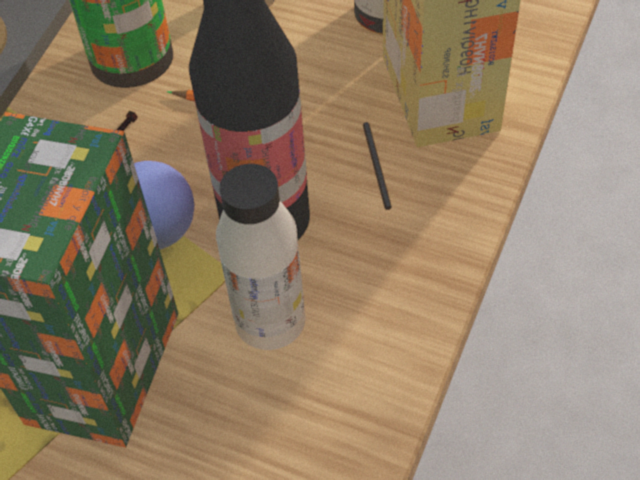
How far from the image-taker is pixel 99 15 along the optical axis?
676mm

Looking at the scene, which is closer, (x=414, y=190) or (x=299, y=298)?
(x=299, y=298)

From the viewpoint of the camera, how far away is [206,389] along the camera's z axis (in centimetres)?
57.9

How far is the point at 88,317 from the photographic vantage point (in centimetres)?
47.2

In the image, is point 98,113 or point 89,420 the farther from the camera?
point 98,113

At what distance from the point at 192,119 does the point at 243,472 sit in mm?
274

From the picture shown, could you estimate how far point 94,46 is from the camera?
70.4 centimetres

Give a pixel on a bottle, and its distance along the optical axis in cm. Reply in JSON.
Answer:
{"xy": [260, 258], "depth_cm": 51.9}

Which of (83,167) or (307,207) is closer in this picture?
(83,167)

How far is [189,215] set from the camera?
2.023ft

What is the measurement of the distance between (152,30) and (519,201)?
285 mm

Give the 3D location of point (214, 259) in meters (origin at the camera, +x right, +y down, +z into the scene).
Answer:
(-0.068, 0.013, 0.633)

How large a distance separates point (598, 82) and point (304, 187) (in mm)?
1057

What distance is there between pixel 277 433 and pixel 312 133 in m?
0.230

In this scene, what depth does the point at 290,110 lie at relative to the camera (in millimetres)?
549

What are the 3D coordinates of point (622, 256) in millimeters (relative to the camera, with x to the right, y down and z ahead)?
(414, 23, 1350)

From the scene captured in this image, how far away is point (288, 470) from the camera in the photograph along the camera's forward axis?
547 mm

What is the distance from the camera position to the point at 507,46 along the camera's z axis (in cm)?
62.4
